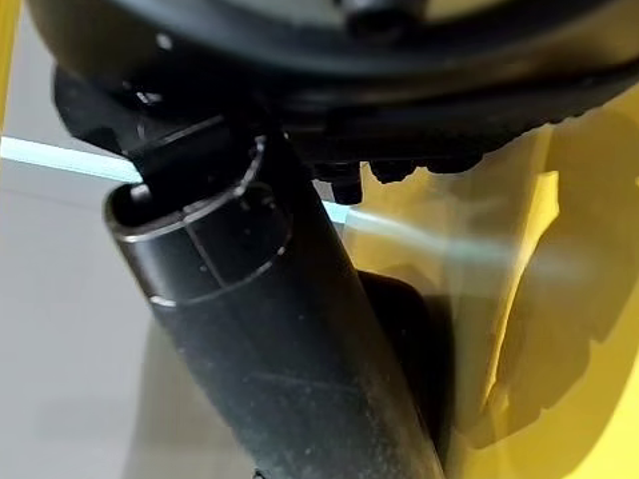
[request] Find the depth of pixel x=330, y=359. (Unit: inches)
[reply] 2.7
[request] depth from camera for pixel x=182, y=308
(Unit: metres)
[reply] 0.061
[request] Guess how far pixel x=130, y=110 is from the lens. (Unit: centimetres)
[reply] 5.7
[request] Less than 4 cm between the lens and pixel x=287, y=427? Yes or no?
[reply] No.
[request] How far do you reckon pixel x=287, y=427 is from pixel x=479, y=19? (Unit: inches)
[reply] 2.7
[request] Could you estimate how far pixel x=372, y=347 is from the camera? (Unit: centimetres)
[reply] 7.4
